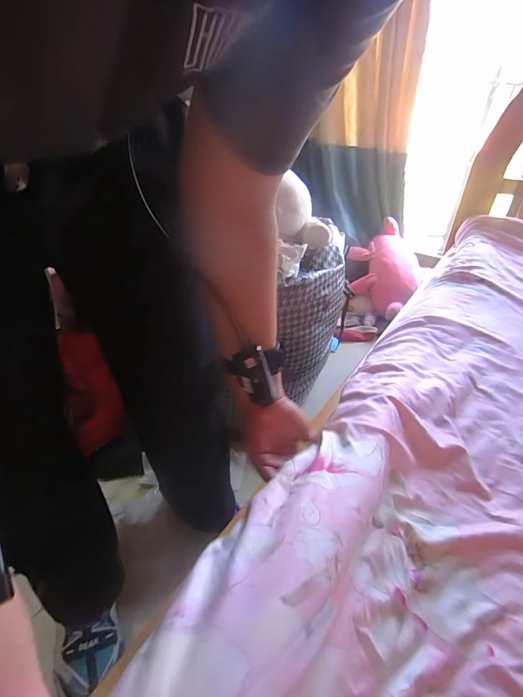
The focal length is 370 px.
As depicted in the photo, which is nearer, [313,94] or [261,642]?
[261,642]

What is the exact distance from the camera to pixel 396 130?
149.8cm

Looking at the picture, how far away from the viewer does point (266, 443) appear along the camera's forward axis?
49.0cm

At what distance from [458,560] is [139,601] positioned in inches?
26.75

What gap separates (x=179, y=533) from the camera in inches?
36.86

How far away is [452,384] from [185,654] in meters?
0.674

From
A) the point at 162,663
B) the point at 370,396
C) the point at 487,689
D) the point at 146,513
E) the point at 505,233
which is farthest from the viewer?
the point at 505,233

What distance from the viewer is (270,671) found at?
0.256 meters

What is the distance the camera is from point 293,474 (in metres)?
0.436

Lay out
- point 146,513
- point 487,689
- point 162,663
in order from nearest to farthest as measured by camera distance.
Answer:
point 162,663
point 487,689
point 146,513

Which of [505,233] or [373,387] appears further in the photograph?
[505,233]

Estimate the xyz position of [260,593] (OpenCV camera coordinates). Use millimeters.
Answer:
(-1, 195, 294)

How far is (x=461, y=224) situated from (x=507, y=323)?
0.612 m

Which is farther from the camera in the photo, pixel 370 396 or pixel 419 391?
pixel 419 391

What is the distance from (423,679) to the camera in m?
0.398

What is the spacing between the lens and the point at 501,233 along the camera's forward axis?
1.368 meters

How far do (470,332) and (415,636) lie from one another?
27.66 inches

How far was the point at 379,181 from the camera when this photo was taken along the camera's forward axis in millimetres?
1624

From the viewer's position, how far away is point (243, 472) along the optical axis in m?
1.036

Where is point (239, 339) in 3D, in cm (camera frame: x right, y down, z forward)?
(-2.5, -1.0, 42.2)

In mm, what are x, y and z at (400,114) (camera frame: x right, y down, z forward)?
(553, -928, 1470)

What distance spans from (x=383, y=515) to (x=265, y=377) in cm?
25.0

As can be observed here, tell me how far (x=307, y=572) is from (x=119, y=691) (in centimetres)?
16.0
